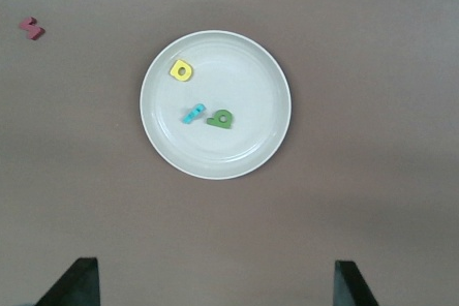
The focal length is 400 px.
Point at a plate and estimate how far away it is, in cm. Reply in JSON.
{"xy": [236, 78], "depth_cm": 53.6}
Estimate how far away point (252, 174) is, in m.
0.569
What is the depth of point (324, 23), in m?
0.521
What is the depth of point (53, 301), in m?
0.116
